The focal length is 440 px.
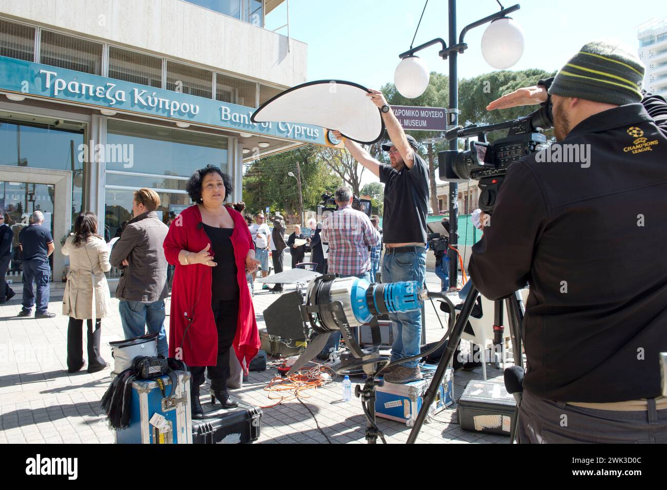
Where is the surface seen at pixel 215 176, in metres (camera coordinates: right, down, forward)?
(-0.93, -0.54, 3.43)

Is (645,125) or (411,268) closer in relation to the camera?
(645,125)

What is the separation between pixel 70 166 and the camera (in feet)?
36.4

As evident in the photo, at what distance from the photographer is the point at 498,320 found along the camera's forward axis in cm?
239

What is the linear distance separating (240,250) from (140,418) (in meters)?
1.33

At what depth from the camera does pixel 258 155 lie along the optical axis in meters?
15.3

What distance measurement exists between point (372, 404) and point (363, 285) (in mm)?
465

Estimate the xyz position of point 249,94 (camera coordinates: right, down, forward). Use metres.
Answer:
(-2.50, -4.49, 13.04)

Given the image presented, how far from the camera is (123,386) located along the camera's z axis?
2559 mm

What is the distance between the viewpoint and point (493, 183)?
69.2 inches

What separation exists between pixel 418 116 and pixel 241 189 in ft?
28.0

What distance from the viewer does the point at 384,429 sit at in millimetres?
3375

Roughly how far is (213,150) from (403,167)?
10.1m

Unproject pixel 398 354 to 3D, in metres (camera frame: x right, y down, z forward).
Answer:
(0.56, 0.93, 3.73)

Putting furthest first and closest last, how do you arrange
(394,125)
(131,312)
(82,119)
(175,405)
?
(82,119)
(131,312)
(394,125)
(175,405)

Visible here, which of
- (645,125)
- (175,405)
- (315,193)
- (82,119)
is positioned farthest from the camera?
(315,193)

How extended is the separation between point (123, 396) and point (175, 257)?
3.27ft

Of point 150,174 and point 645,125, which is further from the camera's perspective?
point 150,174

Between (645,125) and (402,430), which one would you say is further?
(402,430)

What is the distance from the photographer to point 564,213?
1.20m

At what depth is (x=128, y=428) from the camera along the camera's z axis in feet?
8.63

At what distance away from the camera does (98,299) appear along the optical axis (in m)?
4.82

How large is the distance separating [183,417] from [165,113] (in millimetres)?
9659
